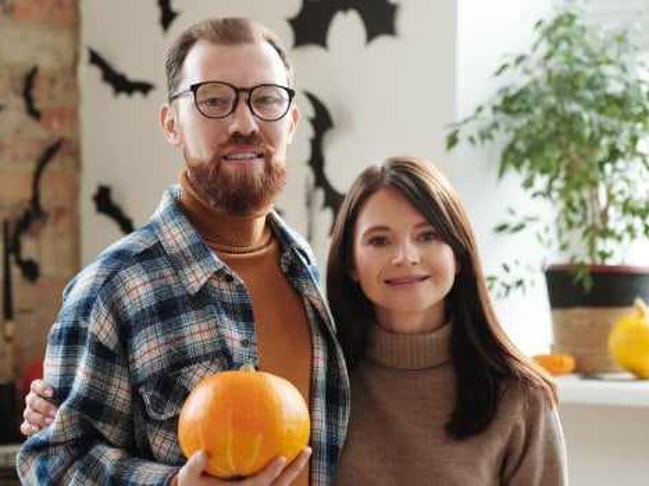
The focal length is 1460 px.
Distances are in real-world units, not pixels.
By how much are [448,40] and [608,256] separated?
1.77ft

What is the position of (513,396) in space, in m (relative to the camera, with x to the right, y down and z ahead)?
(0.26, 0.21, 2.01)

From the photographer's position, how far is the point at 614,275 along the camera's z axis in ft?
9.56

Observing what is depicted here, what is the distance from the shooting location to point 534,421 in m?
2.00

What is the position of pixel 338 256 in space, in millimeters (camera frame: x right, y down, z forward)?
(20, 19, 2090)

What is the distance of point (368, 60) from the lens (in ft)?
10.2

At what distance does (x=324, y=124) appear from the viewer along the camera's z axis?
3.17 meters

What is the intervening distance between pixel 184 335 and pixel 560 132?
126 cm

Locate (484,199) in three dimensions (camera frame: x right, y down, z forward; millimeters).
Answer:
(333, -91, 3057)

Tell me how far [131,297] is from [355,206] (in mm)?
392

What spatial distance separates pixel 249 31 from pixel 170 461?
56cm

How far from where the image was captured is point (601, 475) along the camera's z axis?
3037 millimetres

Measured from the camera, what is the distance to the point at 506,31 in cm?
313

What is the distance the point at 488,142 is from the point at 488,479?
1.23m

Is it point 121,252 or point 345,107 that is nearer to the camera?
point 121,252

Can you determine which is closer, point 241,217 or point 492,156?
point 241,217

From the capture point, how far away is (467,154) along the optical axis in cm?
301

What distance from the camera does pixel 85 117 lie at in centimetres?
355

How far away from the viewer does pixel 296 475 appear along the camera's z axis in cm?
178

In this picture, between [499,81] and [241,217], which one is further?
[499,81]

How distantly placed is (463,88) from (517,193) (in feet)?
1.02
